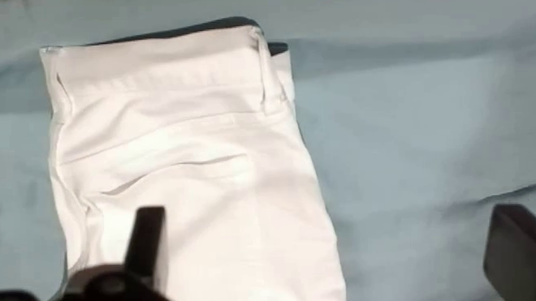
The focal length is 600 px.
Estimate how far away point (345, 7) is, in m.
0.43
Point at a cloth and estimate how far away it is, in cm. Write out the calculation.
Location: (174, 130)
Endpoints: (58, 217), (317, 188)
Size in pixels = √((317 − 58)² + (217 − 188)²) = 261 px
Actual size ≈ 21.0 cm
Distance from the camera = focal length × actual size ÷ size in pixels = 600 × 21.0 ÷ 261 = 48.3 cm
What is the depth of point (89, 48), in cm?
43.0
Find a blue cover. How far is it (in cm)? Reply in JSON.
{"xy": [466, 27], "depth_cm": 43.2}
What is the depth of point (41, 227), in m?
0.52
